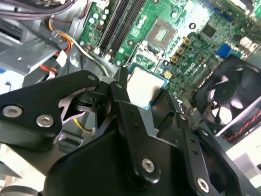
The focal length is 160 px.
(1) What is the distance between the camera and the surface at (114, 60)?
Solution: 299 millimetres.
(2) If you measured from the camera, how much farther would the black fan near (228, 96) be than the surface at (7, 116)?
Solution: 153 millimetres.
(3) Could you work out the distance between the black fan near (228, 96) and the socket near (162, 35)?
Solution: 142 millimetres.
(4) What's the depth to the surface at (226, 24)?
Solution: 267 millimetres.
(5) How far away from the viewer does the socket near (162, 35) sit?
Solution: 273 millimetres.
(6) how far past the surface at (223, 72) is the surface at (186, 57), depth-wise
Solution: 50 millimetres.
(7) State how much farther from the camera the surface at (157, 64) is than the surface at (14, 8).
Solution: 118 millimetres.
